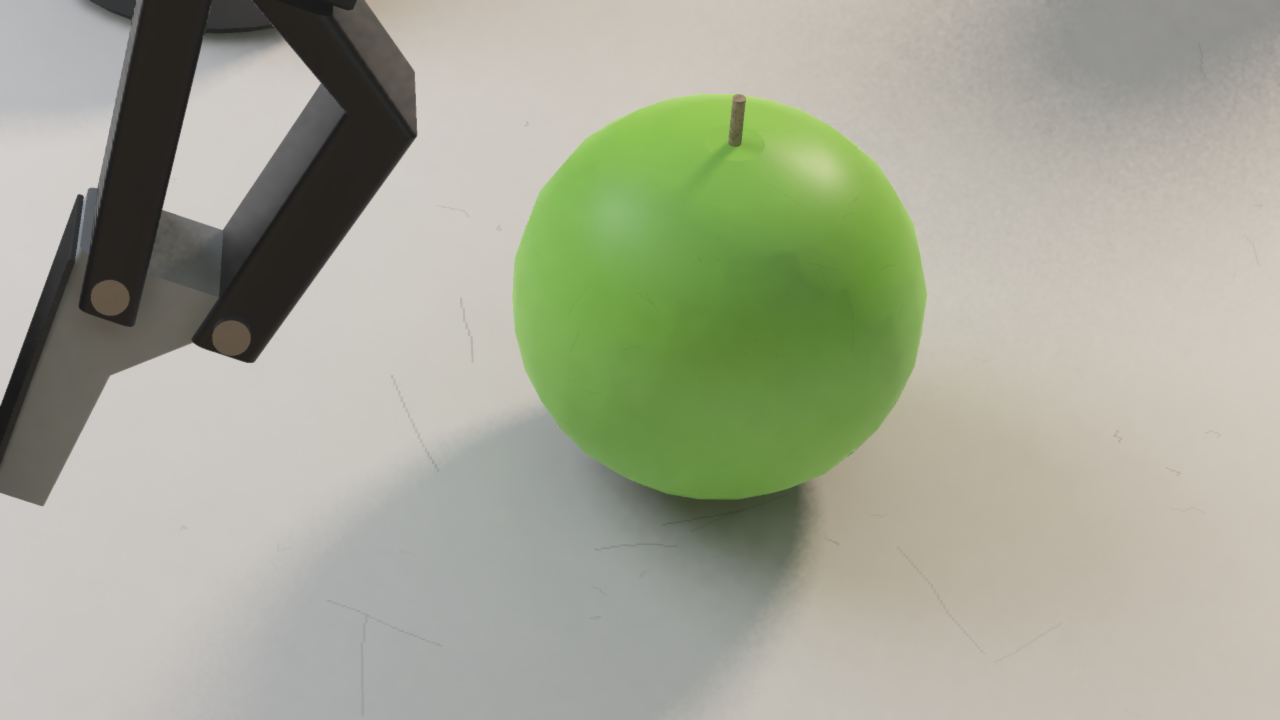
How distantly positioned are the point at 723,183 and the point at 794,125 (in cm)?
2.5

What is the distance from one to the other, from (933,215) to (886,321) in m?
0.11

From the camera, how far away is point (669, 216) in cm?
88.2

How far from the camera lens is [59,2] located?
1.04m

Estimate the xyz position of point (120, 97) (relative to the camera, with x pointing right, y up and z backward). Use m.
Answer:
(-0.061, 0.031, -0.565)

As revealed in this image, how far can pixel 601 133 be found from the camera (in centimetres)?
90.8

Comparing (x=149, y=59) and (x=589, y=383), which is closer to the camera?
(x=149, y=59)

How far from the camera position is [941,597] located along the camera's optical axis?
2.976ft

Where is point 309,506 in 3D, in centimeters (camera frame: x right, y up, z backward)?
(-6.3, -2.8, -91.5)

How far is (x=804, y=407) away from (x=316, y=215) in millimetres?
329

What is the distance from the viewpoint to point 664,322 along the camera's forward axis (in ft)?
2.88

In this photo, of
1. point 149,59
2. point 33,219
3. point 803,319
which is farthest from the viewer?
point 33,219

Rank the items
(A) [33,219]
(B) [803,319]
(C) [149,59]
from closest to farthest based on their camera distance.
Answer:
(C) [149,59] → (B) [803,319] → (A) [33,219]

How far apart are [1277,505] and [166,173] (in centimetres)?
41.7

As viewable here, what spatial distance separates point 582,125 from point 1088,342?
121 mm

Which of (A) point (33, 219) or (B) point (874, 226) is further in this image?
(A) point (33, 219)

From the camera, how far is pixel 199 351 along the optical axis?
949mm

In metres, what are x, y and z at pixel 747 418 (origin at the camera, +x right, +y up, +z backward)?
(0.020, -0.011, -0.884)

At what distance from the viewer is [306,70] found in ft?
3.36

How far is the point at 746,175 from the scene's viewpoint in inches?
34.90

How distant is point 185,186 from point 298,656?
14.4 cm

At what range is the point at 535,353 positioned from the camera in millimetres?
900

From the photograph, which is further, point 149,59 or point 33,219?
point 33,219
